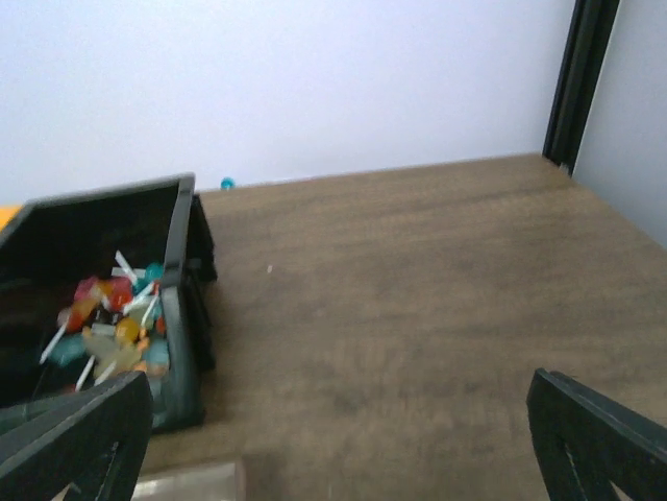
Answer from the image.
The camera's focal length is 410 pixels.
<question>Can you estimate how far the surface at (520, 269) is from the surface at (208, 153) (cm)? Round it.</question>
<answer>~36 cm</answer>
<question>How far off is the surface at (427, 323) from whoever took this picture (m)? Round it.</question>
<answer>Maybe 0.26 m.</answer>
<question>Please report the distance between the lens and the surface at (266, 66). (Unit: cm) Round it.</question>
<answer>Estimated at 43 cm.</answer>
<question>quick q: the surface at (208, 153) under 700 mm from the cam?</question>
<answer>yes</answer>
